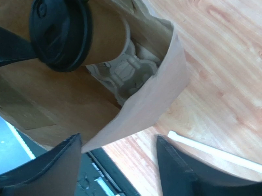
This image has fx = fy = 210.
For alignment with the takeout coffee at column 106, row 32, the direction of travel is left.
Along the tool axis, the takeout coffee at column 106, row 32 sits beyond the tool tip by 131 millimeters.
